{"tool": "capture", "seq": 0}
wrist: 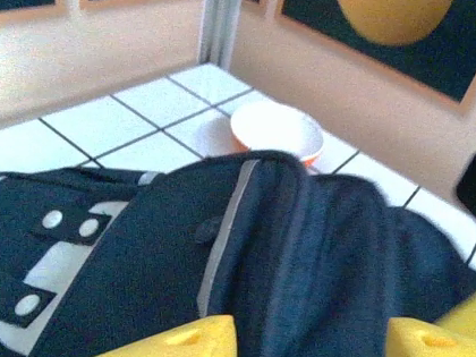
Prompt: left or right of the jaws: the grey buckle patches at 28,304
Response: left

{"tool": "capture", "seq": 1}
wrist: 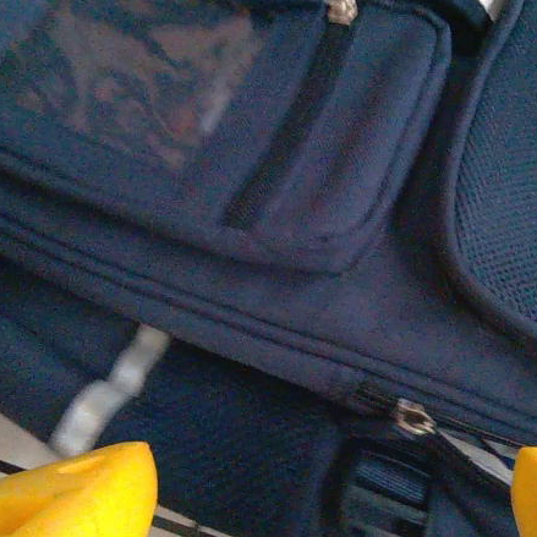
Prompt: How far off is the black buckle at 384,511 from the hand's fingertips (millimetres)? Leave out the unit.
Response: 73

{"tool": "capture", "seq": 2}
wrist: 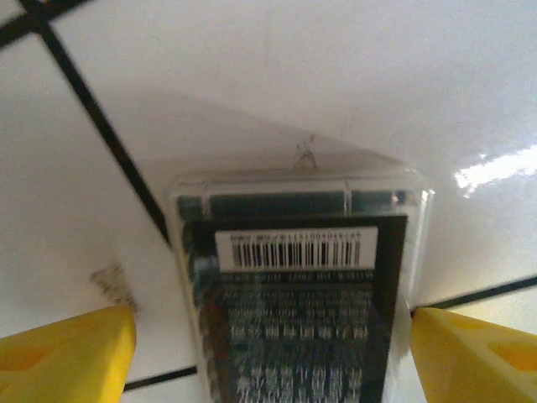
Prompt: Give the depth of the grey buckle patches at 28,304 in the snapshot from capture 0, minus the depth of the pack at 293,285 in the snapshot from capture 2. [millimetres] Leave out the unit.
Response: 210

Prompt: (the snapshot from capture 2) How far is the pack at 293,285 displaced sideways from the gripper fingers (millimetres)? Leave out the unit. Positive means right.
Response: 5

